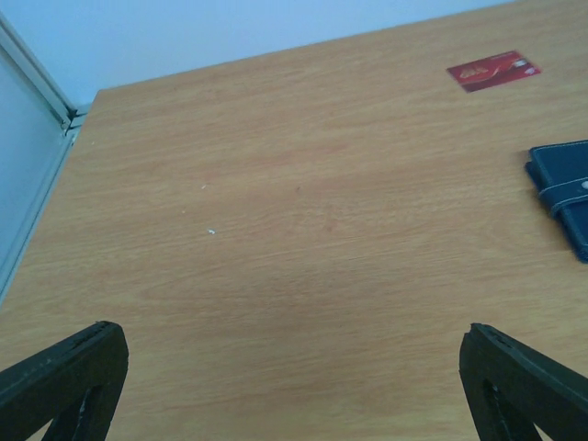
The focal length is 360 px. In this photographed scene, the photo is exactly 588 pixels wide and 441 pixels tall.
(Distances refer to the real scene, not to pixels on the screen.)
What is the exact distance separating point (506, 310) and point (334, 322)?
0.119 m

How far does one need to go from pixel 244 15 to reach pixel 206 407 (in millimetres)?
465

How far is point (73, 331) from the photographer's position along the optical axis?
0.298m

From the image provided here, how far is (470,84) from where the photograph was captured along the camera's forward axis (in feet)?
1.305

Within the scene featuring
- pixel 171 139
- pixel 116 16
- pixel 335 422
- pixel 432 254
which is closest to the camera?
pixel 335 422

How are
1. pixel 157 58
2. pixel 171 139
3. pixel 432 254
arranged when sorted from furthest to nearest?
pixel 157 58 > pixel 171 139 > pixel 432 254

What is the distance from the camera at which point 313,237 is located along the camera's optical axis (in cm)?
31.2

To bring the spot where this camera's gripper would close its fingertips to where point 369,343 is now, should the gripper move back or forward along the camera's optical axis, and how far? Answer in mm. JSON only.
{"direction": "forward", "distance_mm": 155}

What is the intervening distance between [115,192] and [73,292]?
120mm

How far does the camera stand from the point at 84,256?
34.6cm

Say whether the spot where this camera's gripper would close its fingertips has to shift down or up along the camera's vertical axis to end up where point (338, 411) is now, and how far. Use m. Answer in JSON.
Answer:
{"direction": "down", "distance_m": 0.090}

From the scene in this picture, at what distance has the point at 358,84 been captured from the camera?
435mm

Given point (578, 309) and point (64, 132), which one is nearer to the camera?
point (578, 309)

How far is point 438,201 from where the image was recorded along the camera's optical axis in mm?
312

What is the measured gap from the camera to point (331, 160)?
36.5 centimetres

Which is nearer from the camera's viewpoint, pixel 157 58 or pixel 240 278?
pixel 240 278

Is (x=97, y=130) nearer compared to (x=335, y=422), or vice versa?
(x=335, y=422)

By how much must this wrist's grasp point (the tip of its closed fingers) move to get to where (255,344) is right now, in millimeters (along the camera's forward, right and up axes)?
(169, -27, -59)

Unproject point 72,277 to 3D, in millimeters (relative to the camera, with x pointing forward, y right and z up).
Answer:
(333, -204, -56)

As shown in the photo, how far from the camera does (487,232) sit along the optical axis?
285mm

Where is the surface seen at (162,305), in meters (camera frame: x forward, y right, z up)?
(0.298, -0.107, -0.073)

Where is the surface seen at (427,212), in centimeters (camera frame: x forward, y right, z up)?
(30.6, 11.7, 0.4)

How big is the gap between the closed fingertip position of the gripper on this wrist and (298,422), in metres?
0.165

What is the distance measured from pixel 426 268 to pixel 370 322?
6.2cm

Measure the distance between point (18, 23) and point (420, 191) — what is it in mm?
543

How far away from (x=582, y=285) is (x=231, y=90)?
423 millimetres

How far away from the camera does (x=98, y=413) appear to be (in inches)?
3.24
